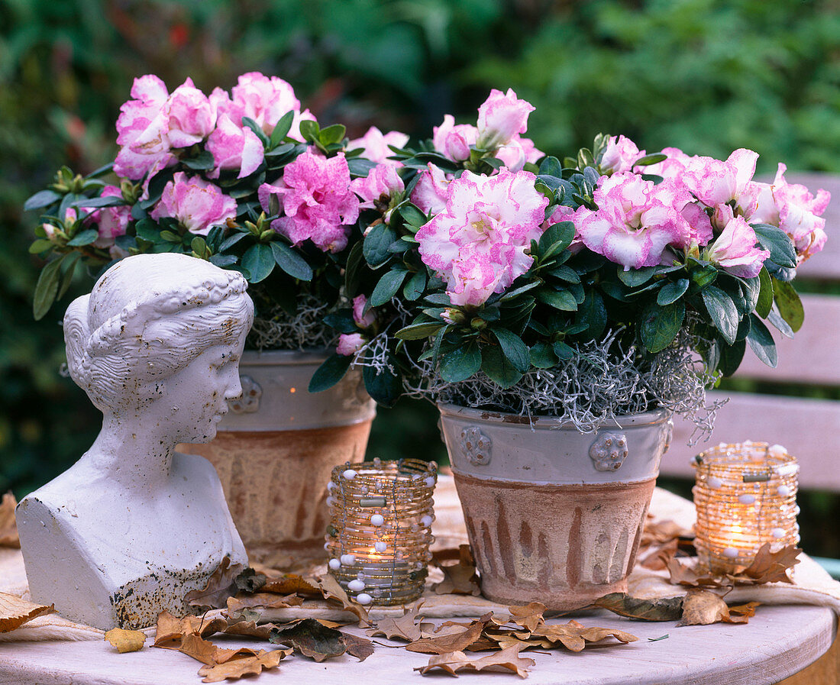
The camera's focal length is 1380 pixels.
Input: How wide does the beaded votive candle holder at x=380, y=529 measure, in mm? Number only.
Output: 66
Input: how long the white plaster bust at x=133, y=460 is, in mm? Number only.
Output: 232
Input: For the log: distance between the white plaster bust at x=133, y=460 and the bust of a woman's head at x=158, y=333, in mm? Number only.
Output: 93
